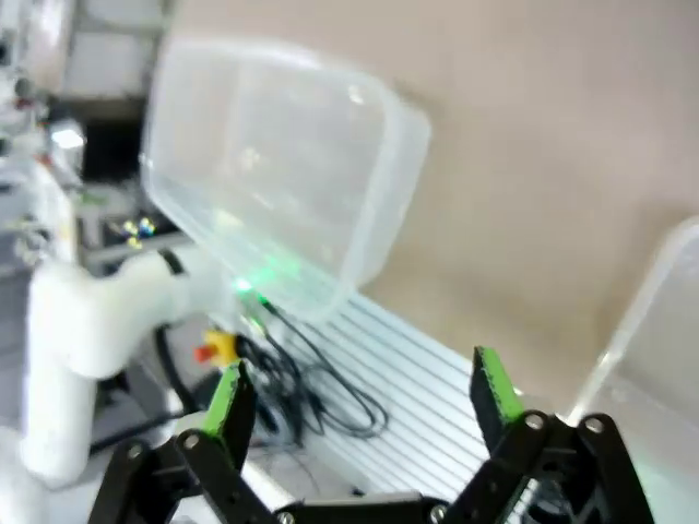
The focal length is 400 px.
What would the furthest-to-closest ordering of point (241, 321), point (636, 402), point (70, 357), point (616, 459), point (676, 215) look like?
point (241, 321)
point (70, 357)
point (636, 402)
point (676, 215)
point (616, 459)

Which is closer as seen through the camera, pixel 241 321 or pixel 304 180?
pixel 304 180

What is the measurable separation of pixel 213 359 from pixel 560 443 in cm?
83.1

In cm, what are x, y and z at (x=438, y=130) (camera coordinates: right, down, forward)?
(7.8, -12.3, 33.0)

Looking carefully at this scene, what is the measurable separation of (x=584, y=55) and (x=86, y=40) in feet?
4.564

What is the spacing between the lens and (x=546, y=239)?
0.293m

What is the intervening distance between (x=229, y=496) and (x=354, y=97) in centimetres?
37.5

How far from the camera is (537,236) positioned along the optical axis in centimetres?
29.7

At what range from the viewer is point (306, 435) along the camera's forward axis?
761mm

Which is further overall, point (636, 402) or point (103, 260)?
point (103, 260)

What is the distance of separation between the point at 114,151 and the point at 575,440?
159.6cm

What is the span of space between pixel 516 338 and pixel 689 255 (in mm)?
168

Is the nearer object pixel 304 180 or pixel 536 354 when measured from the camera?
pixel 536 354

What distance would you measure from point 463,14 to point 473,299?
10.12 inches

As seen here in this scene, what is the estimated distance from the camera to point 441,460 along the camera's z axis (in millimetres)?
580

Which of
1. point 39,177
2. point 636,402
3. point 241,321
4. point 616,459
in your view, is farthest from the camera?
point 39,177

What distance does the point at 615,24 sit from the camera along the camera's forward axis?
21.4 centimetres

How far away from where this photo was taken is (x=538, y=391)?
1.051ft

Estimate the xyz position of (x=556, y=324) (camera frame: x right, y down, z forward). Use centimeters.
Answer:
(17.3, 4.6, 30.0)

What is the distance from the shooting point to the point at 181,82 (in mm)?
431

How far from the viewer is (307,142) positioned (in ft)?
1.384

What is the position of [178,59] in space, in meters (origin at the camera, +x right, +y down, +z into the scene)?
(-0.204, -0.250, 0.395)

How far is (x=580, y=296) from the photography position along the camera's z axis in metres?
0.283
